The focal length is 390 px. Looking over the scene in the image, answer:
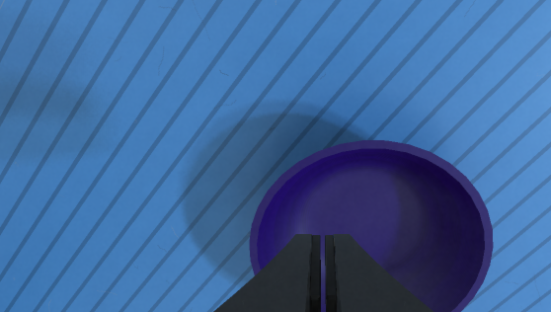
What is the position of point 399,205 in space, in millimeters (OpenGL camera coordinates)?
(53, -21, -164)

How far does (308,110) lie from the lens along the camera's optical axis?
0.158 metres

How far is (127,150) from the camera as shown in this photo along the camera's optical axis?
0.573ft

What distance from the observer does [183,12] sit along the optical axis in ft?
0.492

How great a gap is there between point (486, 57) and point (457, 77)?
0.012m

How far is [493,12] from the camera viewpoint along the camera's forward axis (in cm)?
13.5

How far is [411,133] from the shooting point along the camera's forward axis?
0.511 feet

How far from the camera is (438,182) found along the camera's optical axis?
145mm

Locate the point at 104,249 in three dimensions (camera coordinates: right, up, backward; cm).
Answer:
(-8.1, -4.4, -19.5)

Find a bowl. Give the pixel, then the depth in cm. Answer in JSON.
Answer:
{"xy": [385, 217], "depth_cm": 16.7}

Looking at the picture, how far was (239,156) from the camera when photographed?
16.9 cm

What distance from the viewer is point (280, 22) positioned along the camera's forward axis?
14.7cm
